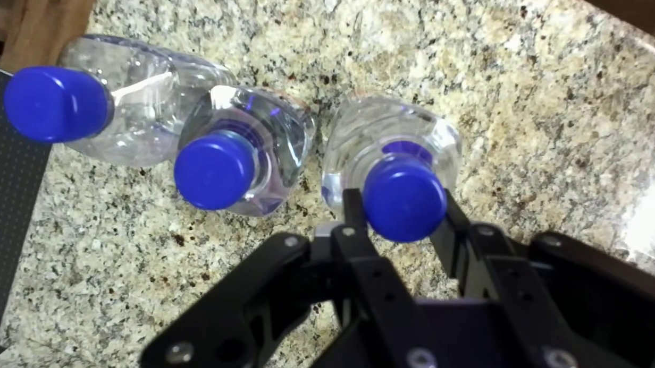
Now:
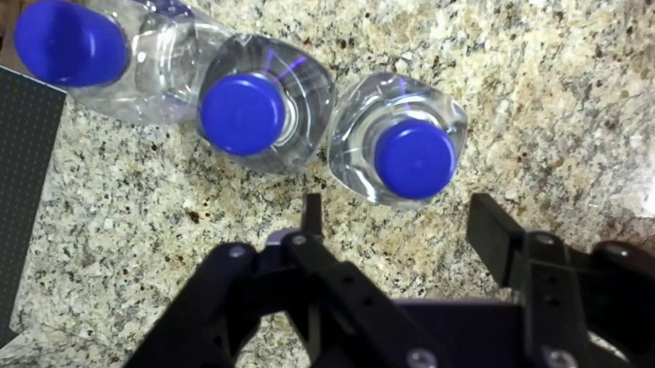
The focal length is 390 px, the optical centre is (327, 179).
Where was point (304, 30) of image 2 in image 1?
[289, 65]
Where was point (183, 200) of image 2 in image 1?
[169, 224]
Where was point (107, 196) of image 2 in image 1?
[96, 218]
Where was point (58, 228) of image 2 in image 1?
[47, 247]
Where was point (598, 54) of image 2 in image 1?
[570, 96]
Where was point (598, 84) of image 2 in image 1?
[570, 124]
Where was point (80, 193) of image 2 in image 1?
[69, 214]
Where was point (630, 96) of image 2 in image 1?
[600, 137]
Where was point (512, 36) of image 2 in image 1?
[488, 77]
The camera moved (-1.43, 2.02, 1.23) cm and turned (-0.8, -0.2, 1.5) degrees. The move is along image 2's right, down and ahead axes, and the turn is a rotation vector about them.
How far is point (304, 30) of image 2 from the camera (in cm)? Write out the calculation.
Same point in image 1: (289, 65)
Lens distortion: small
Without the rotation = (289, 65) rotated by (0.8, 0.2, -1.5) degrees = (287, 60)
Shift in y = 60 − 30 = 30 px
Pixels from centre = 60 − 179 = -119 px
Depth = (focal length × move down − pixels from centre × move ahead) / shift = (390 × 2.02 − (-119) × 1.23) / 30 = (787.8 − (-146.37)) / 30 = 934.17 / 30 = 31.1 cm
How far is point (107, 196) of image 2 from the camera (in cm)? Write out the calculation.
Same point in image 1: (96, 218)
Lens distortion: small
Without the rotation = (96, 218) rotated by (0.8, 0.2, -1.5) degrees = (99, 218)
Shift in y = 218 − 196 = 22 px
Pixels from centre = 218 − 179 = 39 px
Depth = (focal length × move down − pixels from centre × move ahead) / shift = (390 × 2.02 − 39 × 1.23) / 22 = (787.8 − 47.97) / 22 = 739.83 / 22 = 33.6 cm
